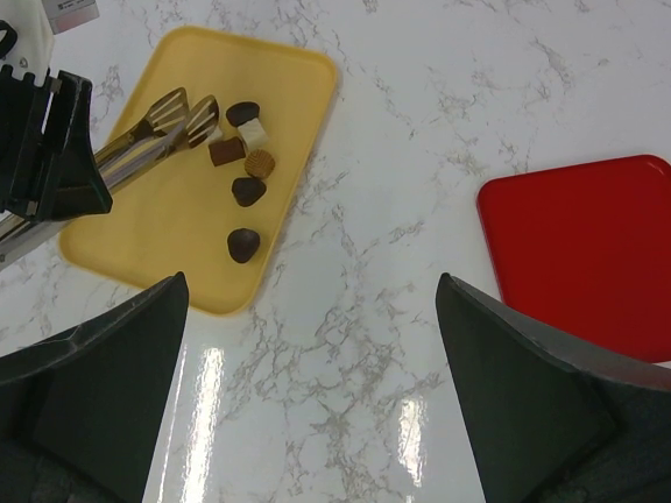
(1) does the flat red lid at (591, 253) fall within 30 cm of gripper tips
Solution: No
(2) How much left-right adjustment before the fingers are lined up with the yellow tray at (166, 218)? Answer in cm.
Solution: 15.1 cm to the left
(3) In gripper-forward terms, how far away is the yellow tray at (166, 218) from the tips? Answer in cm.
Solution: About 23.0 cm
